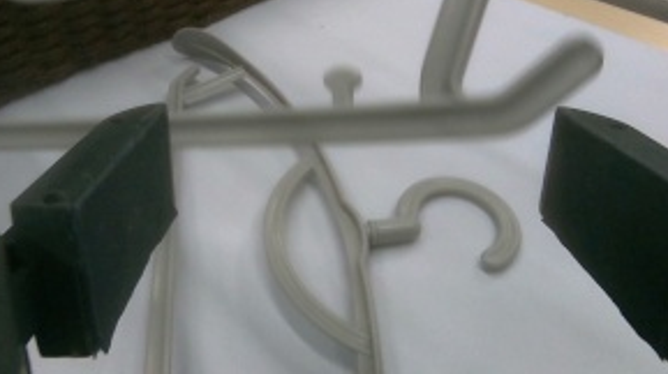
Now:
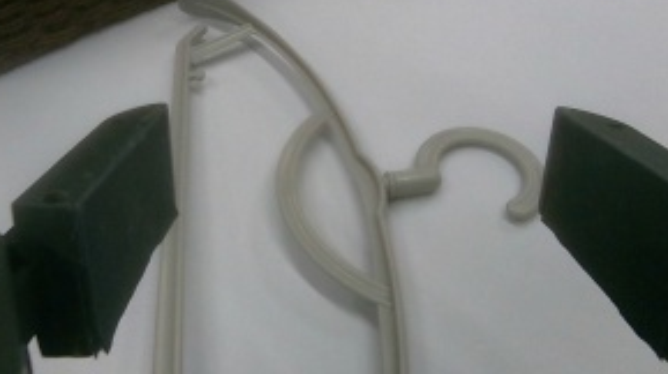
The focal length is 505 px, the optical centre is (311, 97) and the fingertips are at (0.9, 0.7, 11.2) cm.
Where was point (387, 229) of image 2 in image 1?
[368, 277]
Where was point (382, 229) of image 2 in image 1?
[364, 277]
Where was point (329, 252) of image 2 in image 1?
[312, 300]
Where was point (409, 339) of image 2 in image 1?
out of view
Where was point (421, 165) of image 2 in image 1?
[402, 213]
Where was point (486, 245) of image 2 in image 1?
[463, 295]
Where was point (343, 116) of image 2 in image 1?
[328, 162]
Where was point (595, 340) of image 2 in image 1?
out of view
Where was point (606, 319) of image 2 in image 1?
[577, 364]
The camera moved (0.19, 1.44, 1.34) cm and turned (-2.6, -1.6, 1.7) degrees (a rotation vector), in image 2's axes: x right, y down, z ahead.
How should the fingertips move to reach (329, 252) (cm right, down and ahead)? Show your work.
Match in image 1: (312, 300)
Lens distortion: small
Without the rotation = (312, 300) rotated by (2.6, 1.6, -1.7) degrees = (332, 274)
Shift in y = 274 - 252 = 22 px
Pixels from centre = 274 - 97 = 177 px
Depth = (focal length × move down - pixels from centre × move ahead) / shift = (505 × 1.44 - 177 × 1.34) / 22 = (727.2 - 237.18) / 22 = 490.02 / 22 = 22.3 cm
Right of the camera = (x - centre x) × depth / focal length = (329 - 311) × 22.3 / 505 = 0.8 cm
Down from the camera = (y - centre y) × depth / focal length = (252 - 97) × 22.3 / 505 = 6.8 cm
Offset = (right, down, depth) - fingertips = (0.8, 6.8, 22.3) - (0.9, 0.7, 11.2) = (-0.1, 6.1, 11.1) cm
Between the fingers? no
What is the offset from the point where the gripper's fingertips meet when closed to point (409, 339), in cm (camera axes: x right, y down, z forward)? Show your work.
Match in image 1: out of view, so can't triangulate
Depth ≈ 19.8 cm
Right of the camera = (x - centre x) × depth / focal length = (409 - 311) × 19.8 / 505 = 3.8 cm
Down from the camera = (y - centre y) × depth / focal length = (339 - 97) × 19.8 / 505 = 9.5 cm
Offset = (right, down, depth) - fingertips = (3.8, 9.5, 19.8) - (0.9, 0.7, 11.2) = (2.9, 8.8, 8.6) cm
Between the fingers? no
